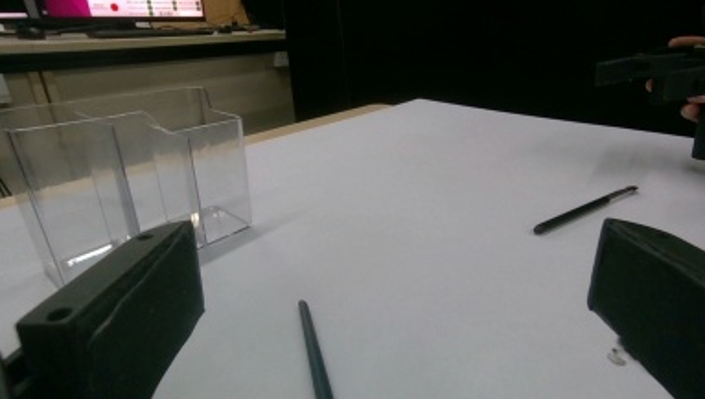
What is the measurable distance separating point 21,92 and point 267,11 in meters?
1.249

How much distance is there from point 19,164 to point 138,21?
183.0 cm

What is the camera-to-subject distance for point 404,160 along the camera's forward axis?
45.9 centimetres

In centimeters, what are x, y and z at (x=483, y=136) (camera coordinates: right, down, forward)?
(17.8, -8.5, 54.4)

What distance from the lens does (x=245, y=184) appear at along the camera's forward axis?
0.297 meters

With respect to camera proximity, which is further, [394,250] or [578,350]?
[394,250]

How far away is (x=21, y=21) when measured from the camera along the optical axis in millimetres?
1486

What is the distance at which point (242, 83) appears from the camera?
181.8 cm

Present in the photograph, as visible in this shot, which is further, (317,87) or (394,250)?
(317,87)

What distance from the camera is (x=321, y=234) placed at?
30.6cm

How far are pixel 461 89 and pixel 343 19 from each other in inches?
22.98

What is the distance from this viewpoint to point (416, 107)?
27.28 inches

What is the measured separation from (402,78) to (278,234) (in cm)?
129.2

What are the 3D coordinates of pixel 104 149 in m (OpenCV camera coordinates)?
(-0.134, -0.027, 0.215)

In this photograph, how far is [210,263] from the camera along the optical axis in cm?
26.8

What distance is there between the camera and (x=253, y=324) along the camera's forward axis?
0.217 metres

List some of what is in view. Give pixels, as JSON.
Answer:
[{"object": "clear plastic compartment holder", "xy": [122, 181]}]

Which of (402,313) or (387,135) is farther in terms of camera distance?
(387,135)
